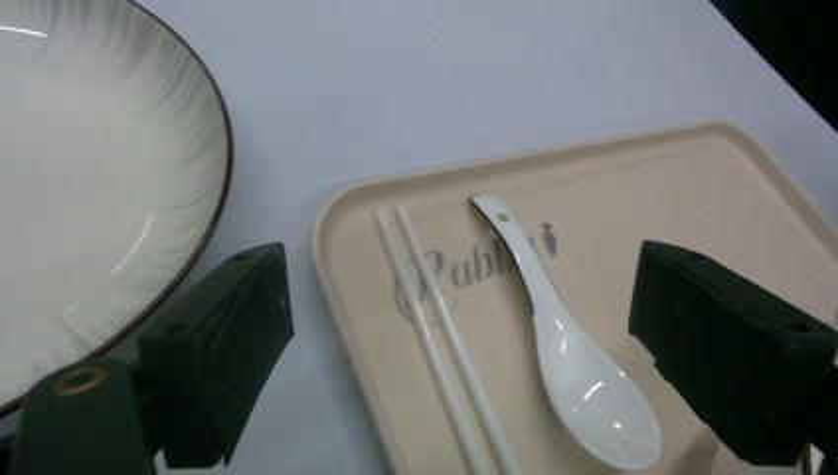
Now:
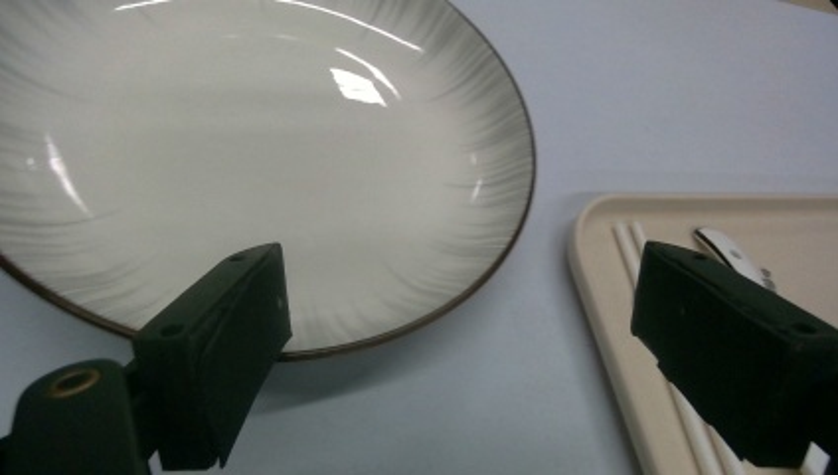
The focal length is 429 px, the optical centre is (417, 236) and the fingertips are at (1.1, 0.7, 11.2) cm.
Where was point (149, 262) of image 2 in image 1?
out of view
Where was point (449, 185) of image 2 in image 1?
[155, 207]
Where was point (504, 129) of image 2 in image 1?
[209, 138]
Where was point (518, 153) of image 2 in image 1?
[218, 162]
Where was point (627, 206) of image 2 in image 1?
[387, 189]
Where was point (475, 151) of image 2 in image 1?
[185, 166]
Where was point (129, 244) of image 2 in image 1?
out of view
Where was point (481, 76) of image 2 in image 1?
[184, 81]
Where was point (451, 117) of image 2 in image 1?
[160, 132]
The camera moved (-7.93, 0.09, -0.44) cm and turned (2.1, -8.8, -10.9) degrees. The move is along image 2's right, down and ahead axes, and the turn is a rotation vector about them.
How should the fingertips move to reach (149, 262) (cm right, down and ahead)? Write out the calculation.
Same point in image 1: out of view, so can't triangulate
Depth ≈ 12.1 cm
Right of the camera = (x - centre x) * depth / focal length = (149 - 417) * 12.1 / 429 = -7.6 cm
Down from the camera = (y - centre y) * depth / focal length = (262 - 236) * 12.1 / 429 = 0.7 cm
From the fingertips = (right, down, depth) - fingertips = (-7.6, 0.7, 12.1) - (1.1, 0.7, 11.2) = (-8.7, 0.0, 0.9) cm
Between the fingers? no
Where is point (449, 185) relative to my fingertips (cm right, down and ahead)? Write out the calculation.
Same point in image 1: (155, 207)
Lens distortion: small
Without the rotation = (155, 207) rotated by (-2.1, 8.8, 10.9) degrees = (246, 185)
Shift in x = 246 - 449 = -203 px
Pixels from centre = 246 - 417 = -171 px
Depth = (focal length * move right - pixels from centre * move ahead) / shift = (429 * (-7.93) - (-171) * (-0.44)) / (-203) = (-3401.97 - 75.24) / (-203) = -3477.21 / (-203) = 17.1 cm
Right of the camera = (x - centre x) * depth / focal length = (449 - 417) * 17.1 / 429 = 1.3 cm
Down from the camera = (y - centre y) * depth / focal length = (185 - 236) * 17.1 / 429 = -2.0 cm
From the fingertips = (right, down, depth) - fingertips = (1.3, -2.0, 17.1) - (1.1, 0.7, 11.2) = (0.2, -2.7, 5.9) cm
Between the fingers? no
